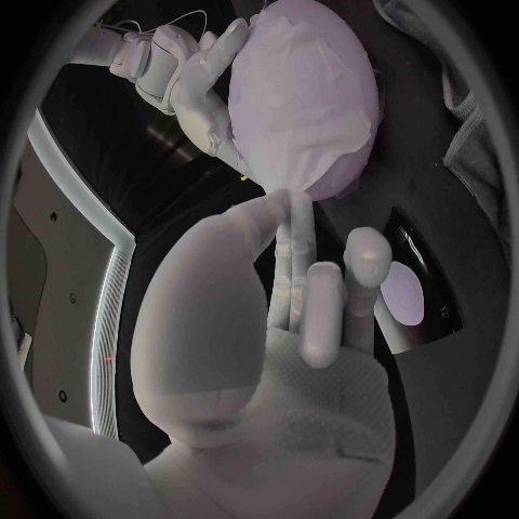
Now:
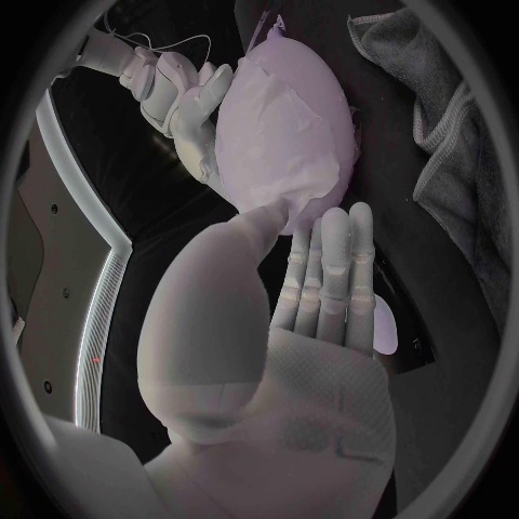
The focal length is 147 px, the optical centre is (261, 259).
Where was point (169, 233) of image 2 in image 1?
[172, 221]
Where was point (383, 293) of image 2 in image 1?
[410, 262]
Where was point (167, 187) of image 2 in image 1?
[166, 176]
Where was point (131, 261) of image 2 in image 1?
[135, 255]
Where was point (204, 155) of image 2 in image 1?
[212, 124]
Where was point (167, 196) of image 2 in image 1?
[166, 184]
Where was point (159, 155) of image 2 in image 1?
[154, 146]
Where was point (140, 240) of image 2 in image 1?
[143, 233]
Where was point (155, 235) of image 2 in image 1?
[157, 226]
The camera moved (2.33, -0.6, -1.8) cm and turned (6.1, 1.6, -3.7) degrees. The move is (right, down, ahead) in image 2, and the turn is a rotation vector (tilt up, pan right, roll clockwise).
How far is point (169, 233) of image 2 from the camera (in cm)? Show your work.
In image 1: (172, 221)
Lens distortion: too large to triangulate
Depth by eye ≈ 105.0 cm
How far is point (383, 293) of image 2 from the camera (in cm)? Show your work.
In image 1: (410, 262)
Lens distortion: too large to triangulate
Depth by eye ≈ 14.5 cm
